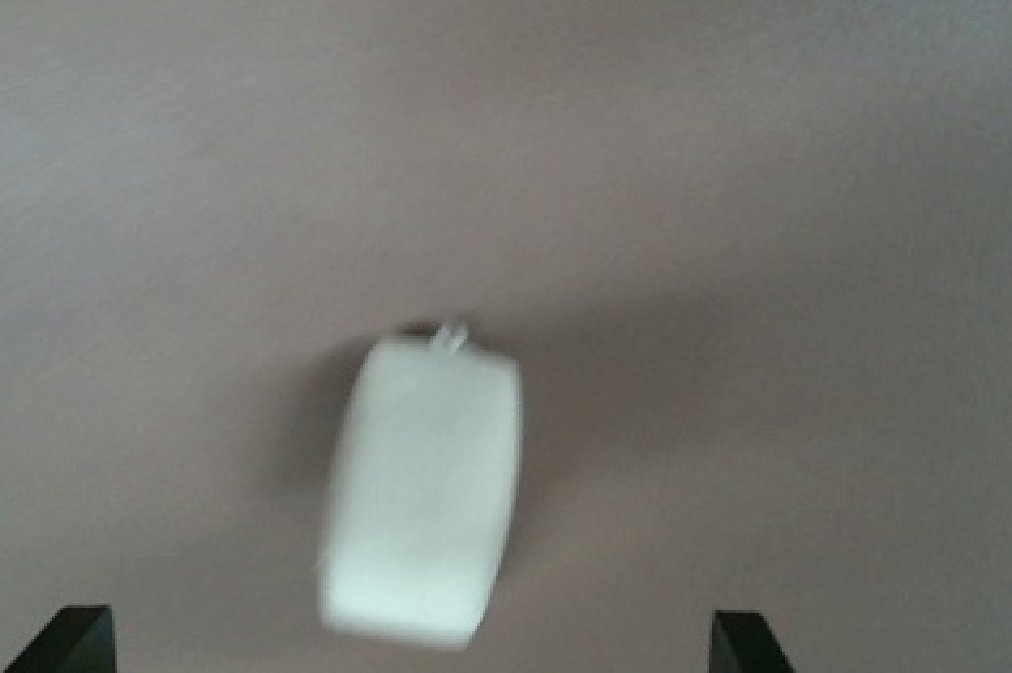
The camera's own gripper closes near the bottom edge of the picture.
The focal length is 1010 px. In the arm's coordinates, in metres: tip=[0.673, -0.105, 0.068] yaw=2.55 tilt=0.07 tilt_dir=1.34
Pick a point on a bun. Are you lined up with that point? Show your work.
Bun: pixel (421, 489)
Where the gripper would land: (419, 556)
Error right in the picture ≈ 0.001 m
Error up in the picture ≈ 0.014 m
Picture right, in the arm's axes = (cos(yaw), sin(yaw)) = (cos(2.55), sin(2.55)) = (-0.830, 0.558)
Picture up, in the arm's axes = (-sin(yaw), cos(yaw)) = (-0.558, -0.830)
Move = error right × picture right + error up × picture up = 0.001 × (-0.830, 0.558) + 0.014 × (-0.558, -0.830) = (-0.009, -0.011) m
New position = tip + move = (0.673, -0.105) + (-0.009, -0.011) = (0.664, -0.116) m
Distance to move = √((-0.009)² + (-0.011)²) = 0.014 m
Lined up (within 0.02 m)? 0.014 < 0.02, so yes
